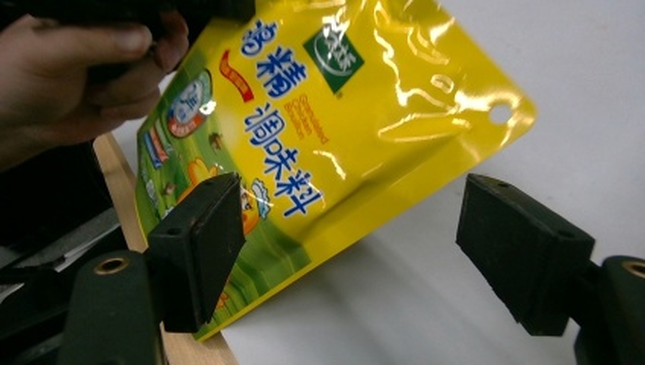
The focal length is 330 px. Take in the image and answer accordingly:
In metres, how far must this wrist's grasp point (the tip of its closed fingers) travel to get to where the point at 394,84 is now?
0.057

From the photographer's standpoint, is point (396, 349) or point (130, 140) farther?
point (130, 140)

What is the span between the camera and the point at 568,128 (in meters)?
0.214

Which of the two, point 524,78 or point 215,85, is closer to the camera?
point 215,85

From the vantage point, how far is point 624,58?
0.810 ft

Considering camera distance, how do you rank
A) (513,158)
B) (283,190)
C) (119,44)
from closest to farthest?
(283,190) → (119,44) → (513,158)

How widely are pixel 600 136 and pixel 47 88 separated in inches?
13.38

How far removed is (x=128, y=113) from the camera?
0.239 m

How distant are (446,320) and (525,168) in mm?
109

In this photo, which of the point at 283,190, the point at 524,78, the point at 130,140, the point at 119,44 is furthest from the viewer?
the point at 130,140

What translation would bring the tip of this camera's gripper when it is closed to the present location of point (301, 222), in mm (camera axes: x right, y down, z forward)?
(-18, 12, 40)

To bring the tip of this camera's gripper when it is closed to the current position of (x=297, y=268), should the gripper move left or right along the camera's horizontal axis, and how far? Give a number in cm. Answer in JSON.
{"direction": "left", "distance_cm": 2.0}

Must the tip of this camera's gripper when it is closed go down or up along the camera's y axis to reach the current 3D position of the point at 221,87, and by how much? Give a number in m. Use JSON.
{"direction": "up", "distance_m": 0.060}

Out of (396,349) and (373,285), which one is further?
(373,285)

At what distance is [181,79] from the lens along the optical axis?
0.209 meters

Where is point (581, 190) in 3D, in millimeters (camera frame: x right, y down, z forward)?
(144, 5, 181)

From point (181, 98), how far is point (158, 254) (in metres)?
0.166

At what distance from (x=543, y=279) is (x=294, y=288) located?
136mm

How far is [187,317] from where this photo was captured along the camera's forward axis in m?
0.071

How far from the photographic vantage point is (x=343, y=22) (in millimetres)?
148

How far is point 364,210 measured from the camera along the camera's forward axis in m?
0.141

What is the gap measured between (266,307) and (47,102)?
0.187 m

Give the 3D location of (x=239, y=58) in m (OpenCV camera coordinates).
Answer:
(-0.045, -0.067, 0.179)

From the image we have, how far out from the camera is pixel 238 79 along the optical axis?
179mm

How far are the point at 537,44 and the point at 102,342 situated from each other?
354 mm

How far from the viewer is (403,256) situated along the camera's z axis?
182 millimetres

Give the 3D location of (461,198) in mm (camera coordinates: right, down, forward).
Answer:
(84, 10, 198)
